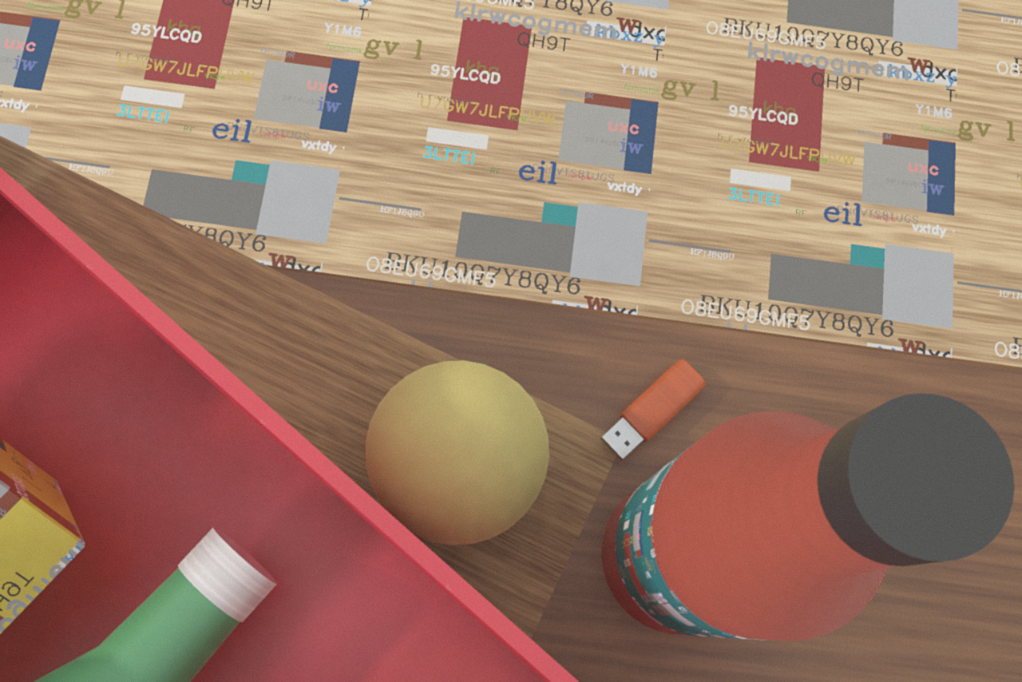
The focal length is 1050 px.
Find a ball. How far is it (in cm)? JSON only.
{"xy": [457, 452], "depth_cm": 35.0}
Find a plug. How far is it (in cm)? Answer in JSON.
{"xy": [654, 409], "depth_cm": 41.5}
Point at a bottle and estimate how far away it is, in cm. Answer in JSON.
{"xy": [804, 517], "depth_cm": 21.4}
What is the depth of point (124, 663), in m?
0.345
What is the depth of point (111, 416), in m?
0.412
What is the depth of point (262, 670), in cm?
39.0
